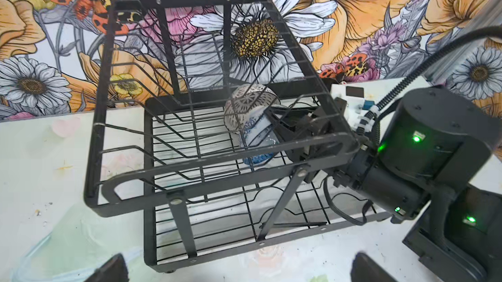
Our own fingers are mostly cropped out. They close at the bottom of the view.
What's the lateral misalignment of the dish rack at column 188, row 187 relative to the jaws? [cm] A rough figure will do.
3 left

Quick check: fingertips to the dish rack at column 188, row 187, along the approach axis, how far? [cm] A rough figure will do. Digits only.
7

